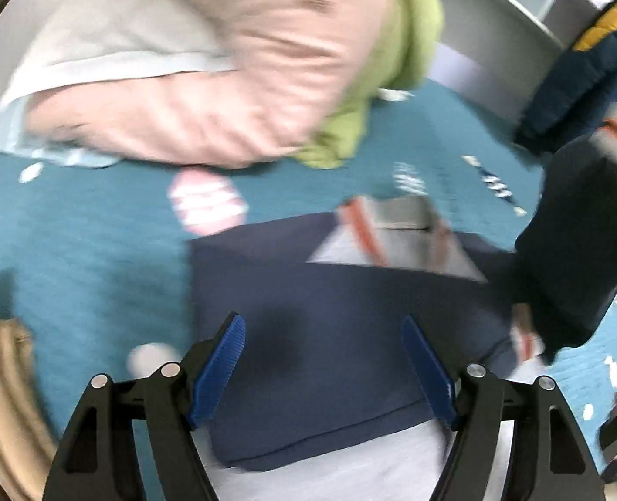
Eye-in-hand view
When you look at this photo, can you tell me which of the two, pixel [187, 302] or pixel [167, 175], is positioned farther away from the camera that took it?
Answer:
Pixel [167, 175]
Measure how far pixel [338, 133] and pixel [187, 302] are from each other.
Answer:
Roughly 26.4 centimeters
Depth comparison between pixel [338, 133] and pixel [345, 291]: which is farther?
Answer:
Pixel [338, 133]
